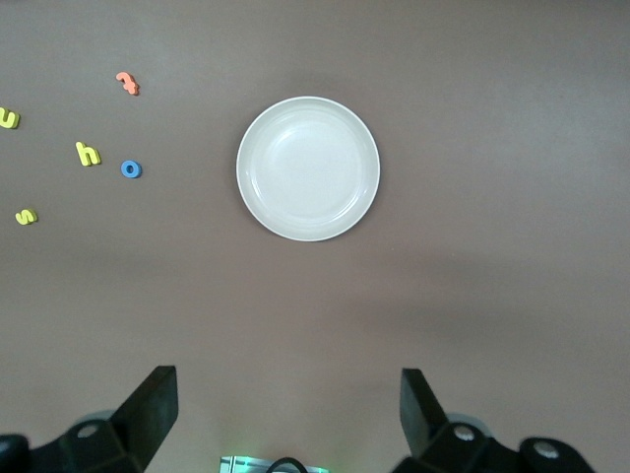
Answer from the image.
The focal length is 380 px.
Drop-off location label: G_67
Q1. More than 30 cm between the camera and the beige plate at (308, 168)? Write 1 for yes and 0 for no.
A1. 1

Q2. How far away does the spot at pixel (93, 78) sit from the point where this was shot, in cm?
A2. ~52.2 cm.

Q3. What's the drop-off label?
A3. G_67

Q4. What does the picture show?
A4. It shows a white plate and several small coloured letters on a plain surface, seen from above between two black gripper fingers.

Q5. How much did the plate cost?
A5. Can't tell from the photo.

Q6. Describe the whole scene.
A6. A round white plate sits on a plain grey-brown surface, with a few small colourful letter shapes scattered to its left. Two black gripper fingers reach in from the bottom corners. Part of a pale green, shiny object with a dark curved piece shows at the bottom edge.

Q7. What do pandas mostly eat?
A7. Giant pandas mostly eat bamboo.

